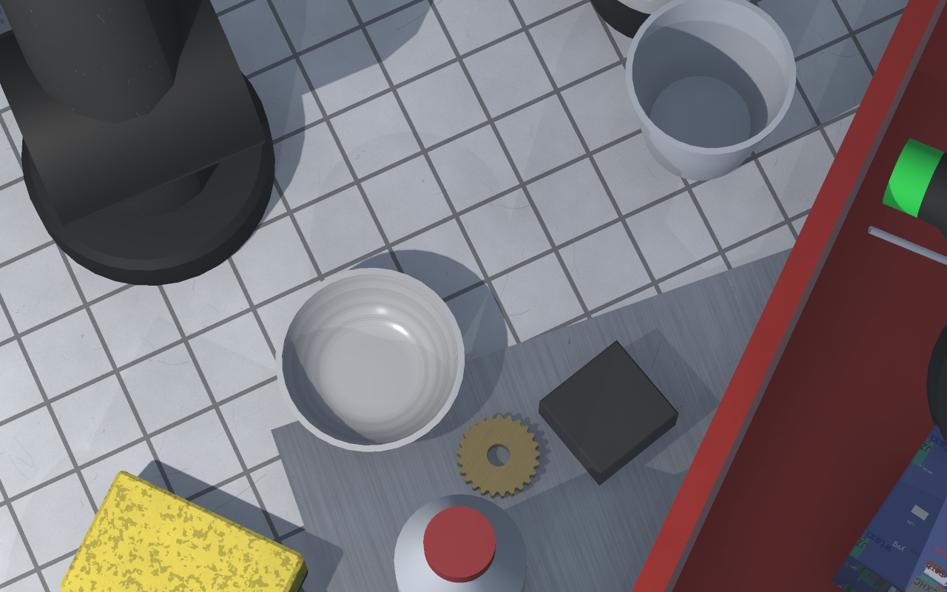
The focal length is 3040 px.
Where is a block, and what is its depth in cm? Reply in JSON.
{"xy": [607, 412], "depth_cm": 138.8}
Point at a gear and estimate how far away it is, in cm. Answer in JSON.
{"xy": [490, 439], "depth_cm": 140.4}
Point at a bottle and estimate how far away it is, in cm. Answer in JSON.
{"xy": [460, 548], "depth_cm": 125.7}
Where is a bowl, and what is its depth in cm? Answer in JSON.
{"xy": [370, 360], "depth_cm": 141.8}
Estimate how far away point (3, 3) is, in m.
1.246
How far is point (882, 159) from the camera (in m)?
1.445
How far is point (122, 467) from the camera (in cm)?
141.2
